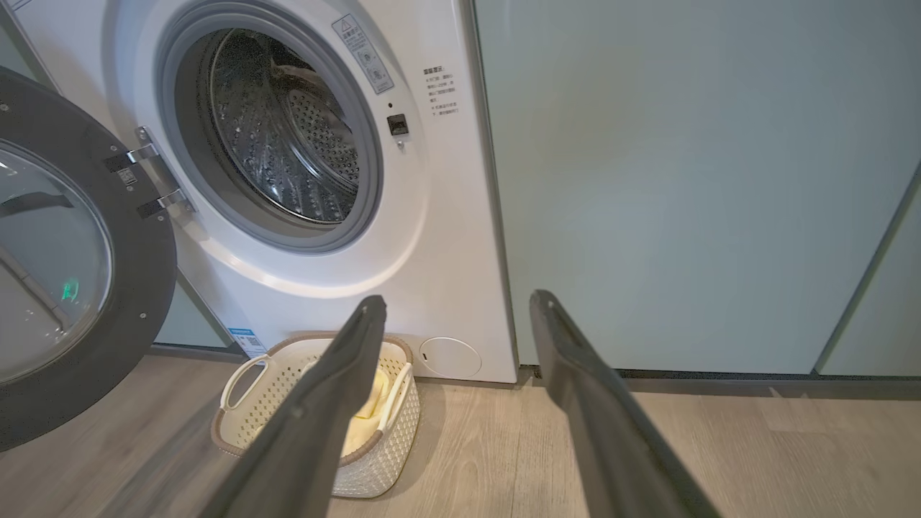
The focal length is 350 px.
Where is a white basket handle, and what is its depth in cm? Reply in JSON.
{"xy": [391, 407], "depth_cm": 46.0}
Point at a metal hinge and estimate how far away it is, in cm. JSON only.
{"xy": [119, 162], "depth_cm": 46.3}
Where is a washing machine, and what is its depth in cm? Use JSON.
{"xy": [263, 155], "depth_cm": 58.8}
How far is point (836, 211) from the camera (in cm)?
34.6
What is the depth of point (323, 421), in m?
0.066
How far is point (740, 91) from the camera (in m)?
0.305
